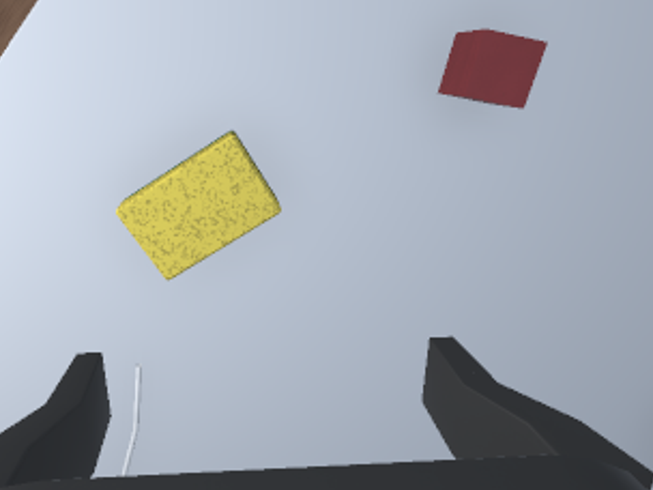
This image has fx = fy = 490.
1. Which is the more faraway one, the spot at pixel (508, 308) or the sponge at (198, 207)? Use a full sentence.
Measured from the camera, the farther of the spot at pixel (508, 308) and the sponge at (198, 207) is the spot at pixel (508, 308).
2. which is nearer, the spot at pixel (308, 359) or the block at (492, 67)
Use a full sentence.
In the comparison between the spot at pixel (308, 359) and the block at (492, 67), the closer to the camera is the block at (492, 67).
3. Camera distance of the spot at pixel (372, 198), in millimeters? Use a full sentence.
In camera coordinates, the spot at pixel (372, 198) has a depth of 371 millimeters.
